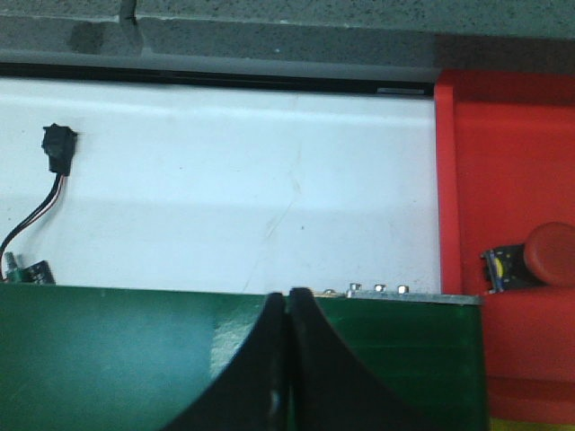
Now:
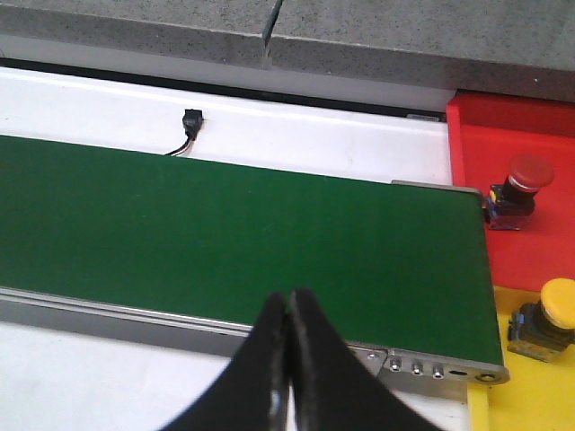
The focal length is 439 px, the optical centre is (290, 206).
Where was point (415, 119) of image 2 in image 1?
[389, 97]
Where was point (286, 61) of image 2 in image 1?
[174, 47]
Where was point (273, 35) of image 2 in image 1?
[139, 16]
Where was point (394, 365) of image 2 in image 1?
out of view
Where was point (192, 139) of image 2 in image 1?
[64, 175]
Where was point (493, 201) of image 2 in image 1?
[499, 275]
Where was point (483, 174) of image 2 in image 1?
[485, 193]
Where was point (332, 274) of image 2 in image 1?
out of view
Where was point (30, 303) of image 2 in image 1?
out of view
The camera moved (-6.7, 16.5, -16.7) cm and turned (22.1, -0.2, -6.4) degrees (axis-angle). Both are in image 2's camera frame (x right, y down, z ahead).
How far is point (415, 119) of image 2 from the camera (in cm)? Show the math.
Match in image 1: (389, 97)
Lens distortion: small
Without the rotation = (389, 97) rotated by (-22.1, 0.2, 6.4) degrees = (391, 280)
Parallax in y = 280 − 119 = 161 px
Pixels from centre = 280 − 206 = 74 px
Depth = (focal length × move down − pixels from centre × move ahead) / parallax = (439 × 16.5 − 74 × (-16.7)) / 161 = (7243.5 − (-1235.8)) / 161 = 8479.3 / 161 = 52.7 cm
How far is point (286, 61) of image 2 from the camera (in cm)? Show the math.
Match in image 1: (174, 47)
Lens distortion: small
Without the rotation = (174, 47) rotated by (-22.1, 0.2, 6.4) degrees = (191, 212)
Parallax in y = 212 − 61 = 151 px
Pixels from centre = 212 − 206 = 6 px
Depth = (focal length × move down − pixels from centre × move ahead) / parallax = (439 × 16.5 − 6 × (-16.7)) / 151 = (7243.5 − (-100.2)) / 151 = 7343.7 / 151 = 48.6 cm
